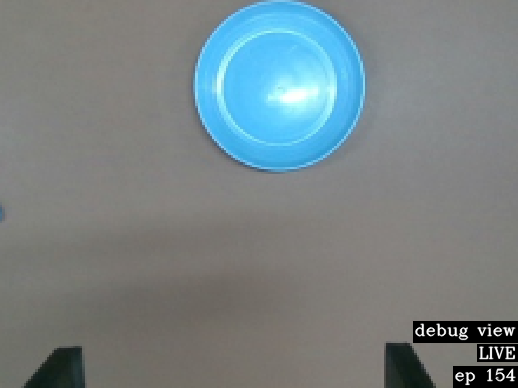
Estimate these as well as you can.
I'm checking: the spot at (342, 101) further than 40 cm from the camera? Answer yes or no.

yes

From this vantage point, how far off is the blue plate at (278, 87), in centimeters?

60.0

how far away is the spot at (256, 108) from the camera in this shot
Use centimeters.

60.3

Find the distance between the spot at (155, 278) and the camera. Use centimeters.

63.8

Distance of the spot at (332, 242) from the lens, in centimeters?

62.2

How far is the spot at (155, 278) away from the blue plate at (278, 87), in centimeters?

27.9

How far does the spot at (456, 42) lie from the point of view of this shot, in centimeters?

59.3

